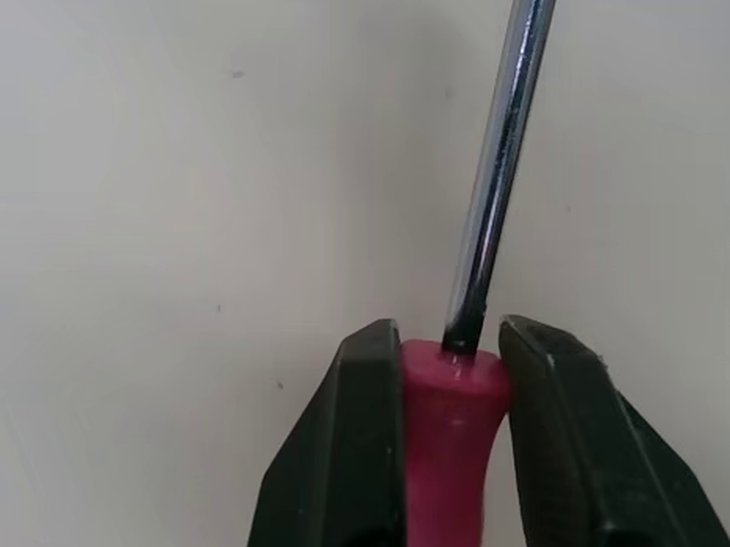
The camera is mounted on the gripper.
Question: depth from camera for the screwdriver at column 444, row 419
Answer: 85 mm

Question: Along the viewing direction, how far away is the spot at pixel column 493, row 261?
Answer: 86 mm

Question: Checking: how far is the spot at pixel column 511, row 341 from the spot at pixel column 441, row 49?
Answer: 63 mm

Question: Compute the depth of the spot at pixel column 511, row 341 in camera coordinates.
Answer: 89 mm

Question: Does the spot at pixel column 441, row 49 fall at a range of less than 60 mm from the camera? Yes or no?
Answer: no

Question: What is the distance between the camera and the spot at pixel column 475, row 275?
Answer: 86 mm

